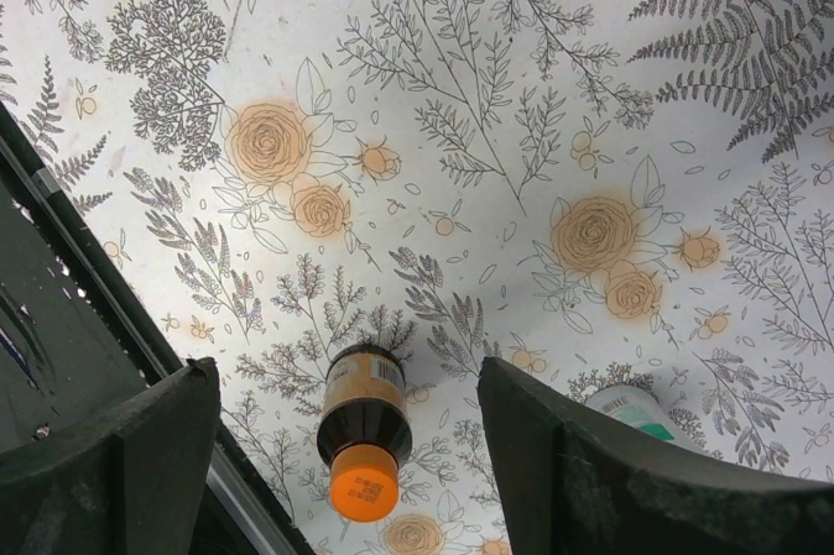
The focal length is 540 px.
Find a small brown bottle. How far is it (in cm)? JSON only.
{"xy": [363, 432], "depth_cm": 23.2}
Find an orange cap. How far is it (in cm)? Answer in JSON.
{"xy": [363, 488], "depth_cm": 21.7}
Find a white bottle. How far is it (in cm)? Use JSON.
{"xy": [625, 402], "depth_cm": 28.9}
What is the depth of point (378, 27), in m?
0.24
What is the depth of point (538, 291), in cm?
28.6
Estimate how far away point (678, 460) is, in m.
0.08
